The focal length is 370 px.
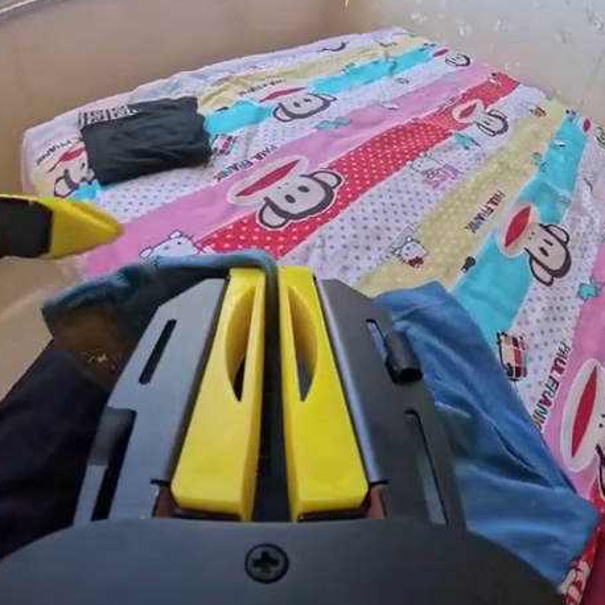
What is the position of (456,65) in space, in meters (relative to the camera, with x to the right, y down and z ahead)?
(0.604, -0.879, 1.166)

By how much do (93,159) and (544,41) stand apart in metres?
1.54

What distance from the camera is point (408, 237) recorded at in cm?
57.8

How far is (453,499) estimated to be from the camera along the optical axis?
2.44 inches

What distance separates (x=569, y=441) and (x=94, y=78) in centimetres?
158.2

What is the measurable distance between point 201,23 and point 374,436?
1.61m

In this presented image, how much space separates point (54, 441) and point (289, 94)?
0.90 metres

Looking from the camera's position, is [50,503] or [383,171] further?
[383,171]

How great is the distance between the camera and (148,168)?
0.62 m

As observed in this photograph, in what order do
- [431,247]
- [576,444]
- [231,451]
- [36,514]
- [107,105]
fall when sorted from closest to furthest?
[231,451] < [36,514] < [576,444] < [431,247] < [107,105]

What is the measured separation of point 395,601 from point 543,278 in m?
0.67

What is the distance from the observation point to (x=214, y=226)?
21.59 inches

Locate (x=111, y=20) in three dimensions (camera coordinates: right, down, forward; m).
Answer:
(-0.643, -0.971, 0.936)

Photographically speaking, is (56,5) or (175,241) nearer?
(175,241)

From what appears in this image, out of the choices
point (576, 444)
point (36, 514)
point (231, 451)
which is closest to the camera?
point (231, 451)

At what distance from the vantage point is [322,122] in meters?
0.79

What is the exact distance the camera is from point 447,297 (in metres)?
0.50

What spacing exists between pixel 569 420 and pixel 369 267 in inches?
14.21

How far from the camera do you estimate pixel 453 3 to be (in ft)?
3.77

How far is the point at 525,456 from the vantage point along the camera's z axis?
379mm

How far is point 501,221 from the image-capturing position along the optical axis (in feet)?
2.07

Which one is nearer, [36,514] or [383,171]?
[36,514]

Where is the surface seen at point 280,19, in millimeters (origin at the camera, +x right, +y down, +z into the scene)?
(-74, -1275, 1374)
